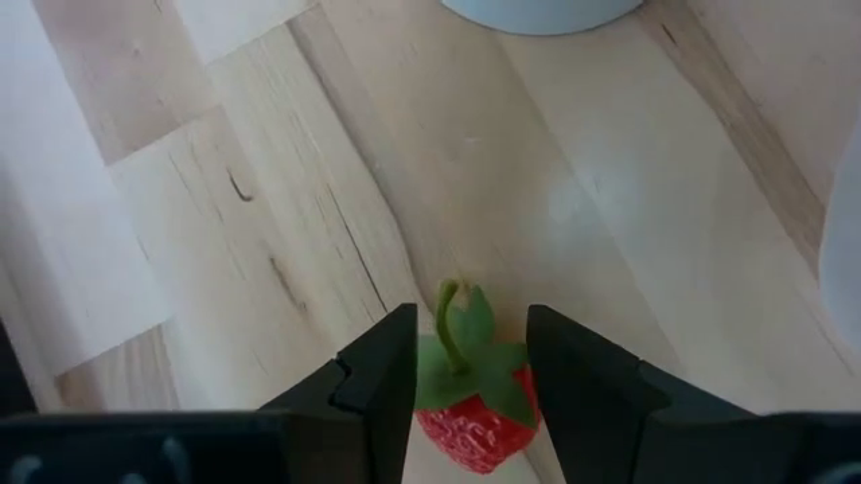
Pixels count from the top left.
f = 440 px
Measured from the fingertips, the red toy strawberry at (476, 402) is 20 mm away.
